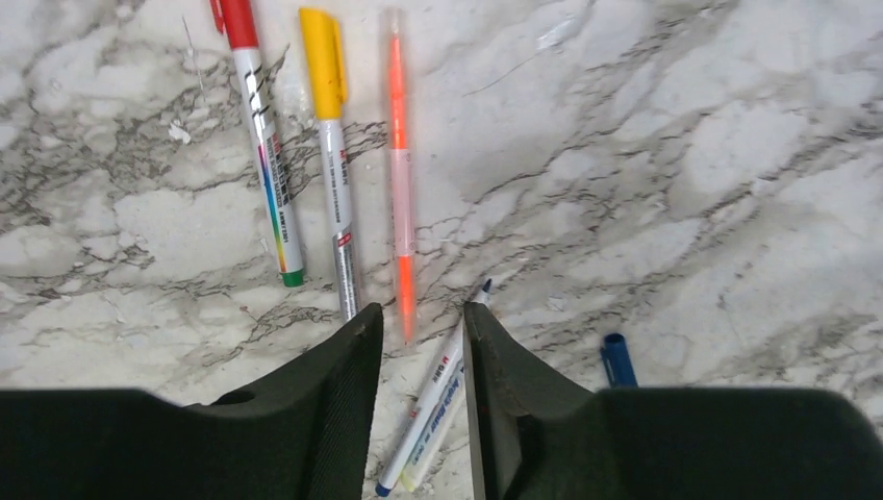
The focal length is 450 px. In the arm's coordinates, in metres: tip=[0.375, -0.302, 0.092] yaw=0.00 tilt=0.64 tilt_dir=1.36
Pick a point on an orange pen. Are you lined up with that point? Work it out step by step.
Orange pen: at (400, 155)
Going straight down, the gripper lands at: (406, 258)
Offset right in the picture ≈ -0.002 m
Offset up in the picture ≈ 0.047 m
Picture right, in the arm's axes = (cos(yaw), sin(yaw)) = (cos(0.00), sin(0.00)) = (1.000, 0.000)
Picture up, in the arm's axes = (-sin(yaw), cos(yaw)) = (0.000, 1.000)
Move = offset right · picture right + offset up · picture up = -0.002 · (1.000, 0.000) + 0.047 · (0.000, 1.000) = (-0.002, 0.047) m
Target = tip + move = (0.375, -0.302) + (-0.002, 0.047) = (0.373, -0.255) m
Length of the move = √((-0.002)² + 0.047²) = 0.047 m
Lined up (within 0.02 m)? 0.047 ≥ 0.02, so no
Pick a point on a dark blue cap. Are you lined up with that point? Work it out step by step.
Dark blue cap: at (614, 351)
Going straight down, the gripper lands at: (406, 258)
Offset right in the picture ≈ 0.111 m
Offset up in the picture ≈ -0.056 m
Picture right, in the arm's axes = (cos(yaw), sin(yaw)) = (cos(0.00), sin(0.00)) = (1.000, 0.000)
Picture up, in the arm's axes = (-sin(yaw), cos(yaw)) = (0.000, 1.000)
Move = offset right · picture right + offset up · picture up = 0.111 · (1.000, 0.000) + (-0.056) · (0.000, 1.000) = (0.111, -0.056) m
Target = tip + move = (0.375, -0.302) + (0.111, -0.056) = (0.486, -0.358) m
Length of the move = √(0.111² + (-0.056)²) = 0.124 m
Lined up (within 0.02 m)? 0.124 ≥ 0.02, so no
